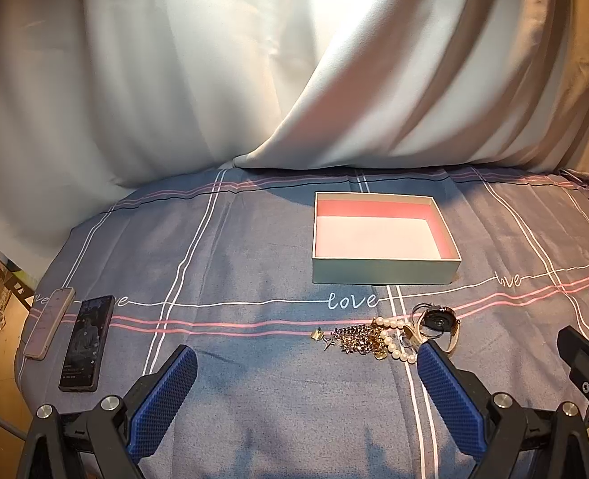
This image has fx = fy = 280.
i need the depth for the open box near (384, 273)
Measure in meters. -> Approx. 0.337m.
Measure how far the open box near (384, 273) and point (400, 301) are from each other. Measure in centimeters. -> Approx. 4.2cm.
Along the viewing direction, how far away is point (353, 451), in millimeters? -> Approx. 188mm.
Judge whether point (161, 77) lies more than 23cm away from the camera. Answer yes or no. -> Yes.
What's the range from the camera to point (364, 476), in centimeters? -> Approx. 16.6cm.
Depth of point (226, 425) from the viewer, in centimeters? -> Approx. 21.7cm.
